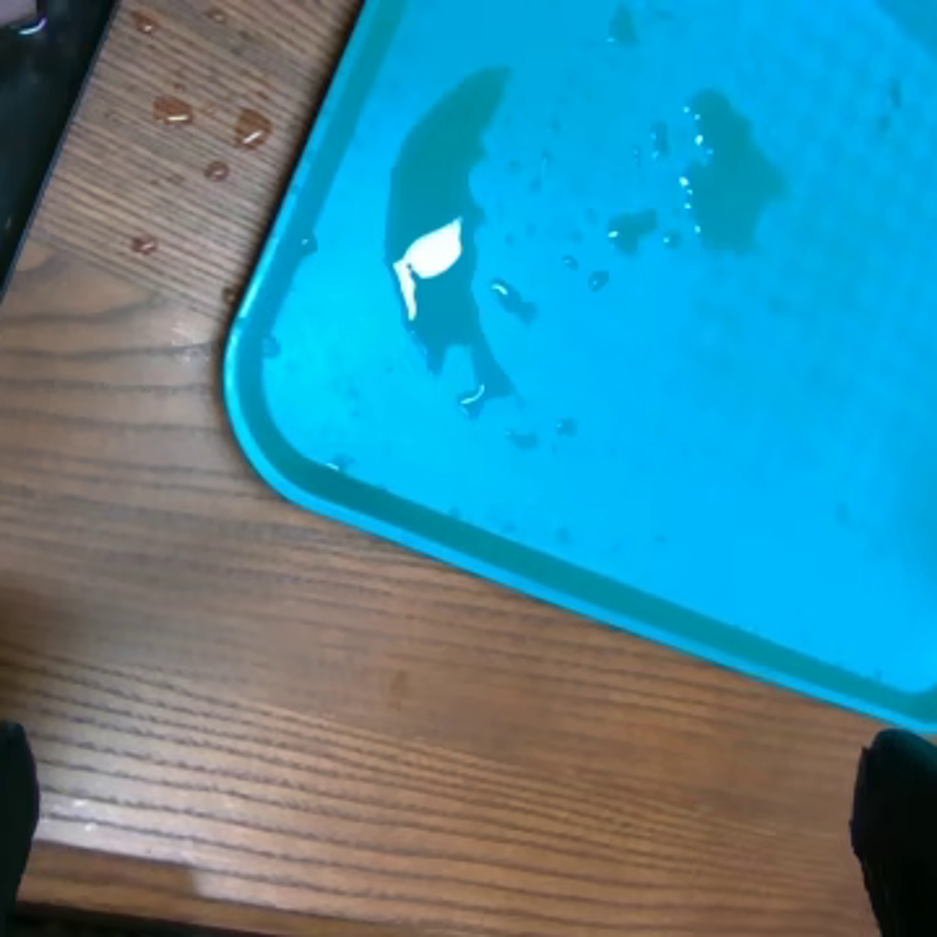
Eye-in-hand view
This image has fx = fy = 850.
Q1. Please report the left/right offset of the tray at column 698, row 295 from the gripper. Answer in cm. Positive means right.
A1. +10.3

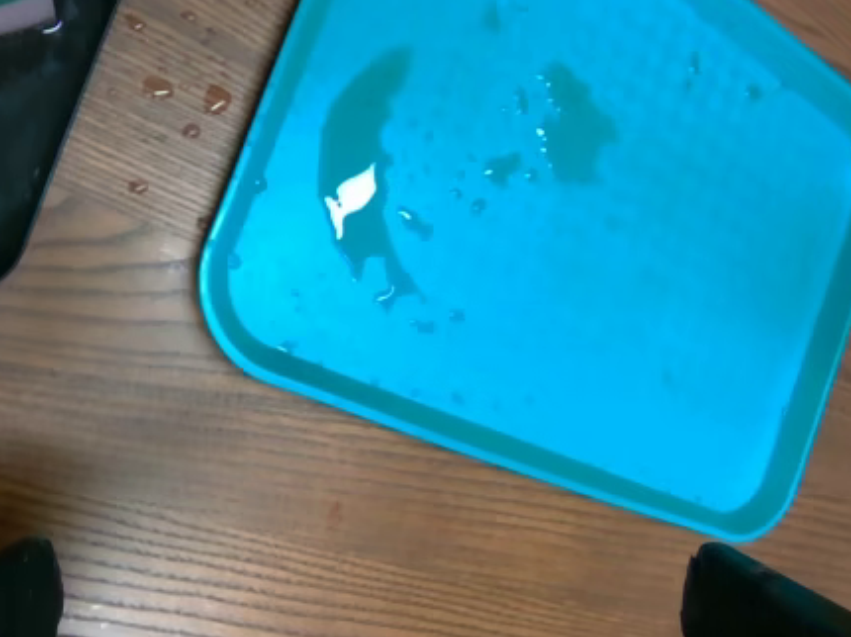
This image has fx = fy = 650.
Q2. Please report the left/right offset of the tray at column 549, row 228 from the gripper. Answer in cm. Count right as positive.
A2. +9.6

